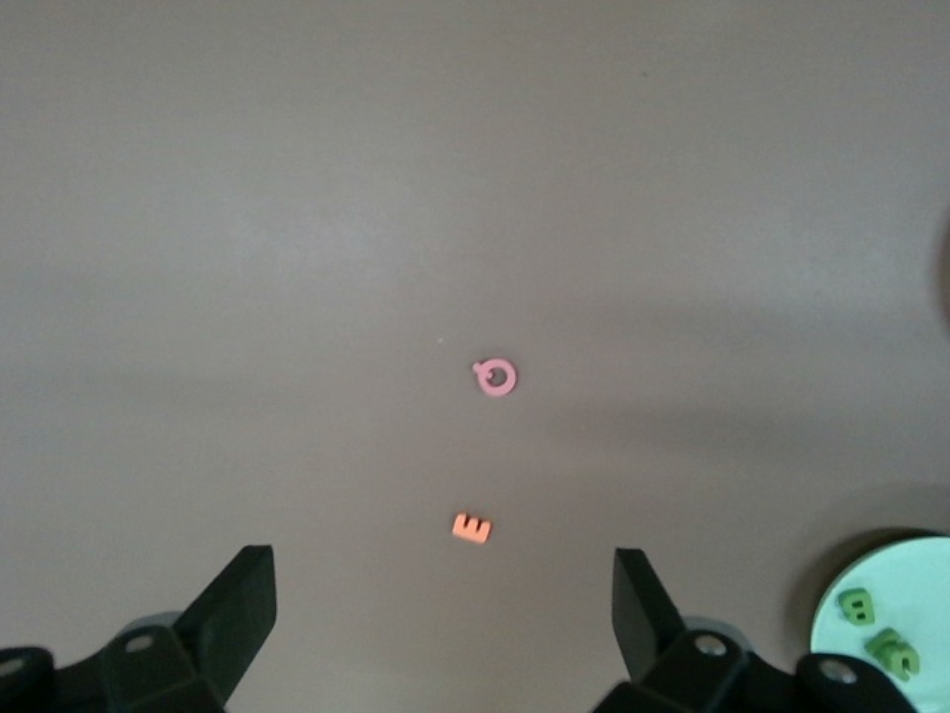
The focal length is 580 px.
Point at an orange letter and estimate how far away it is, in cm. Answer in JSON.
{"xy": [471, 526], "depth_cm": 52.6}
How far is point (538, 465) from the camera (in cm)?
52.0
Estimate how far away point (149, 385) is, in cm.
53.4
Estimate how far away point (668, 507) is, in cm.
51.8
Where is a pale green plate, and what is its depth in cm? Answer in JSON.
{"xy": [924, 571], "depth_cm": 50.7}
